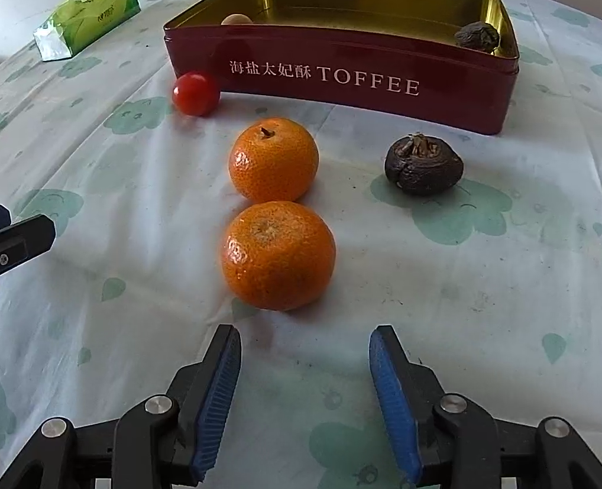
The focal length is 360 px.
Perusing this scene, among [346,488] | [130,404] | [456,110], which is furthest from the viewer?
[456,110]

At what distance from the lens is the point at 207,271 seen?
0.15 meters

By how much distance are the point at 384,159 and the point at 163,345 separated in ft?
0.46

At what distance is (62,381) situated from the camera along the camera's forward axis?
12.7cm

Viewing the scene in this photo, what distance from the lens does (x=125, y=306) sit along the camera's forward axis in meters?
0.15

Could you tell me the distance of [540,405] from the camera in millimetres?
105

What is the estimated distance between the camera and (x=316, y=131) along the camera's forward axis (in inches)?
7.89

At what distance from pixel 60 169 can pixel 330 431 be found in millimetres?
235

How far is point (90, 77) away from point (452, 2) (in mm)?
362

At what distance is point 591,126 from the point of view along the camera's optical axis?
0.632 feet

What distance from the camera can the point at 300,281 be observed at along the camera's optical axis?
0.12m

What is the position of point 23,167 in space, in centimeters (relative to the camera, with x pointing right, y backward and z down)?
(-22.1, -22.3, -6.0)

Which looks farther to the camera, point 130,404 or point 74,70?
point 74,70

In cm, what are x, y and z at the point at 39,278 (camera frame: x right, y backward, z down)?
(-14.1, -16.0, 1.8)

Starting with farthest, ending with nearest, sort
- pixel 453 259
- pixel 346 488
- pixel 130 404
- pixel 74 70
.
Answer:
pixel 74 70, pixel 453 259, pixel 130 404, pixel 346 488

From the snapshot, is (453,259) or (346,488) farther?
(453,259)

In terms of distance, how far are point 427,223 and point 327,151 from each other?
0.07 m

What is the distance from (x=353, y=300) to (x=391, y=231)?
37 millimetres

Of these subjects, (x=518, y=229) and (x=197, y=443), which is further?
(x=518, y=229)

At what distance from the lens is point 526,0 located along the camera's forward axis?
0.36 metres

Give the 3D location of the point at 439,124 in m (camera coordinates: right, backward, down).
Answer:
(0.082, -0.198, -0.071)

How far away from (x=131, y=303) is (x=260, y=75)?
160 mm

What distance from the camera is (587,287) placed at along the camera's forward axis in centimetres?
12.8
